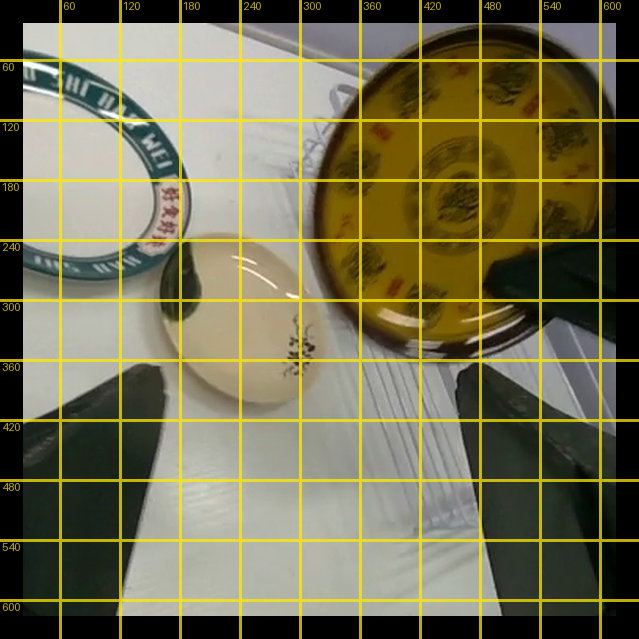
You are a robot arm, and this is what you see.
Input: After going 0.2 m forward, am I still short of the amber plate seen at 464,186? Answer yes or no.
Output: no
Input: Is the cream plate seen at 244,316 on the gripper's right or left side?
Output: left
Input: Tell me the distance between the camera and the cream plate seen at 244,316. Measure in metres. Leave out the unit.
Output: 0.499
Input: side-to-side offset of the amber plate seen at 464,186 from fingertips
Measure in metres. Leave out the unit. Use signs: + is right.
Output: +0.065
